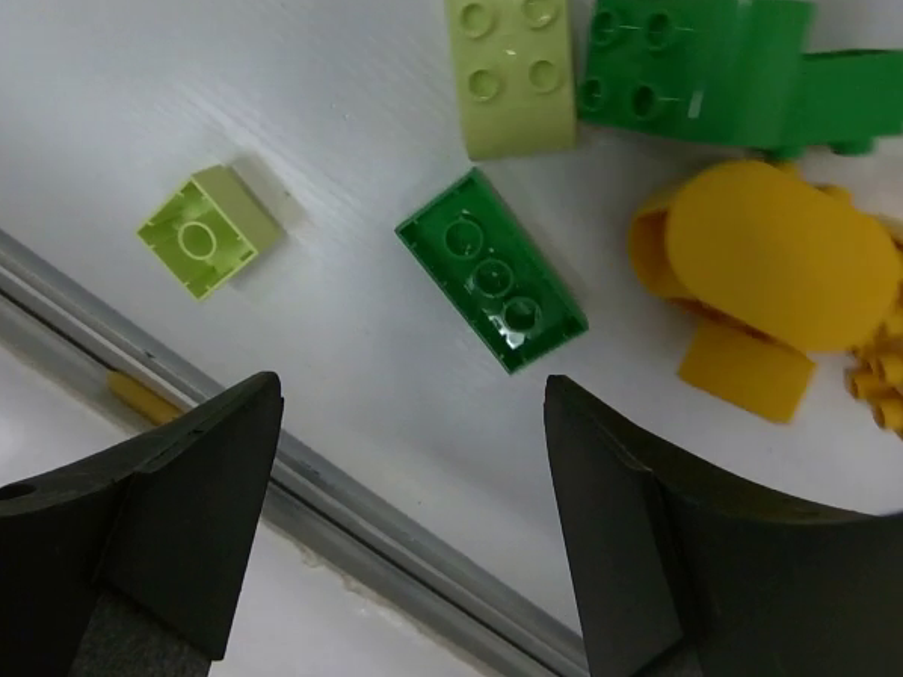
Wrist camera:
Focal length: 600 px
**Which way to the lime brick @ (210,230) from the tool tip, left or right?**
left

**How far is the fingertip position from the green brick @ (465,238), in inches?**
2.4 inches

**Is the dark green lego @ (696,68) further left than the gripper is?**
no

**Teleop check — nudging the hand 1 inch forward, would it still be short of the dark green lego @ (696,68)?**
yes

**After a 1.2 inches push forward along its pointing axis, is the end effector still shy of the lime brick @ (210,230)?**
yes

